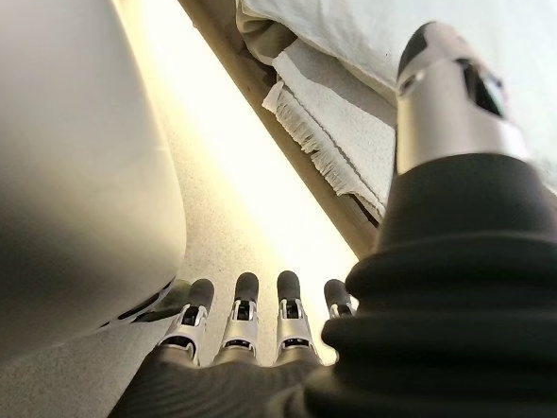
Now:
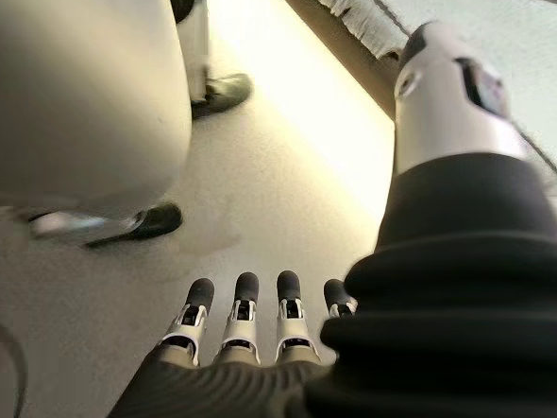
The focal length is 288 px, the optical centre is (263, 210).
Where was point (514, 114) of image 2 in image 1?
hidden
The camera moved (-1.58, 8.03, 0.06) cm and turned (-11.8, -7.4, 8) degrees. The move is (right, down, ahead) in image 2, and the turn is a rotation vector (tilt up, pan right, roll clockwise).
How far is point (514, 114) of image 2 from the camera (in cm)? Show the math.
Match in image 1: hidden, so can't triangulate
Depth ~ 40.8 cm
